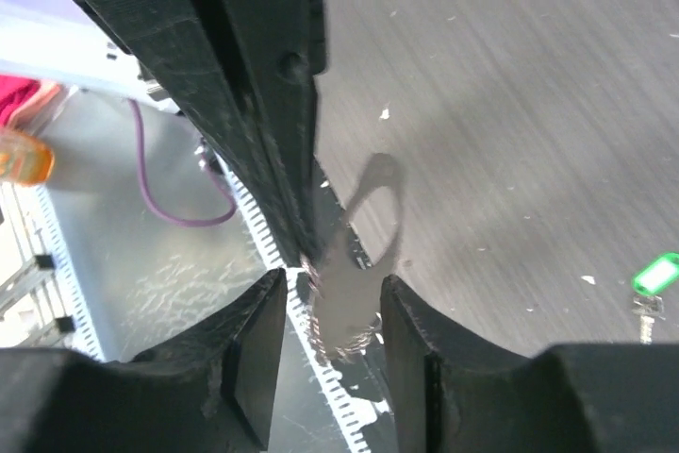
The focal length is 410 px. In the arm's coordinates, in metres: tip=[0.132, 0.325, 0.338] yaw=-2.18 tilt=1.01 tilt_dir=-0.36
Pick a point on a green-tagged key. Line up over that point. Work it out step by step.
Green-tagged key: pixel (669, 266)
Going straight down, the gripper lands at: (444, 271)
Offset right in the image ≈ 0.203 m
Offset up in the image ≈ 0.004 m
Image right, in the arm's axes = (cos(yaw), sin(yaw)) = (cos(-2.18), sin(-2.18)) = (-0.572, -0.820)
Image up, in the arm's axes = (-sin(yaw), cos(yaw)) = (0.820, -0.572)
Move = offset right × image right + offset up × image up = 0.203 × (-0.572, -0.820) + 0.004 × (0.820, -0.572) = (-0.113, -0.169) m
Target = tip + move = (0.132, 0.325) + (-0.113, -0.169) = (0.019, 0.156) m
Length of the move = √((-0.113)² + (-0.169)²) = 0.203 m
Lined up already (within 0.02 m)? 0.203 ≥ 0.02, so no
